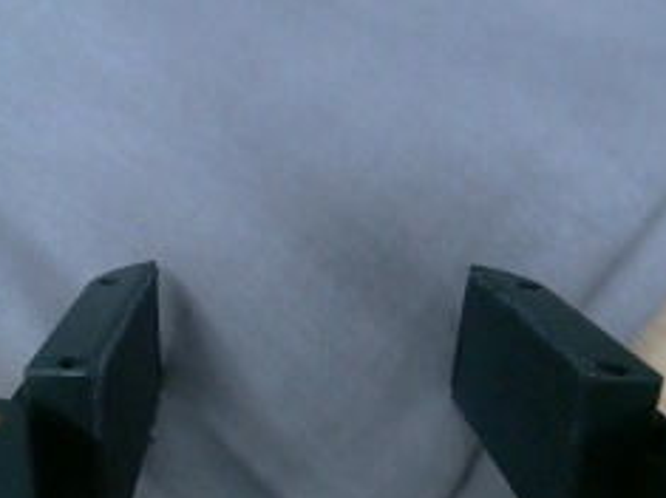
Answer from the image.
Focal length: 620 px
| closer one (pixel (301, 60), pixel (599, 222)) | pixel (599, 222) |
